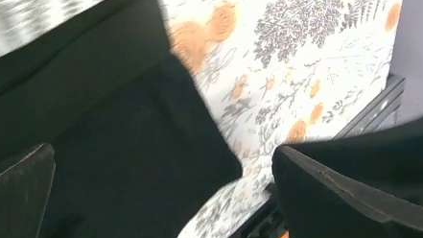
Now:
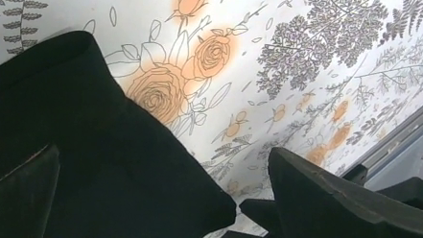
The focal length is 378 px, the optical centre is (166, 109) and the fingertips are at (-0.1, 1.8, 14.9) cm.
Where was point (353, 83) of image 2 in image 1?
[323, 64]
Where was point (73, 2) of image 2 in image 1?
out of view
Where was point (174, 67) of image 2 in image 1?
[197, 28]
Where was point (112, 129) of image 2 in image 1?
[156, 71]
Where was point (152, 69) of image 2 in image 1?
[182, 28]
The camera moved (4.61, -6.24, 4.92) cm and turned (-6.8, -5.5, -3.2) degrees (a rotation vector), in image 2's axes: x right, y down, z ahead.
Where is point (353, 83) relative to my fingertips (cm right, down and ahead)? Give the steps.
In image 1: (323, 64)
Lens distortion: small
Without the rotation = (323, 64) rotated by (6.8, 5.5, 3.2) degrees = (375, 25)
Parallax in y = 25 − 83 = -58 px
Pixels from centre = 25 − 109 = -84 px
Depth = (focal length × move down − pixels from centre × move ahead) ÷ parallax = (378 × (-6.24) − (-84) × 4.92) ÷ (-58) = (-2358.72 − (-413.28)) ÷ (-58) = -1945.44 ÷ (-58) = 33.5 cm
Right of the camera ≈ 16.8 cm
Down from the camera ≈ -2.3 cm
Offset = (right, down, depth) − fingertips = (16.8, -2.3, 33.5) − (-0.1, 1.8, 14.9) = (16.9, -4.1, 18.6) cm
Would the fingertips close on that exact spot? no
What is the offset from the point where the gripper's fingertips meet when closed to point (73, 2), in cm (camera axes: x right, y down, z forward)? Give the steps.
In image 1: out of view, so can't triangulate
Estimated depth ≈ 15.2 cm
Right of the camera = (x − centre x) × depth ÷ focal length = (73 − 166) × 15.2 ÷ 378 = -3.7 cm
Down from the camera = (y − centre y) × depth ÷ focal length = (2 − 109) × 15.2 ÷ 378 = -4.3 cm
Offset = (right, down, depth) − fingertips = (-3.7, -4.3, 15.2) − (-0.1, 1.8, 14.9) = (-3.6, -6.1, 0.3) cm
Would the fingertips close on that exact spot? no
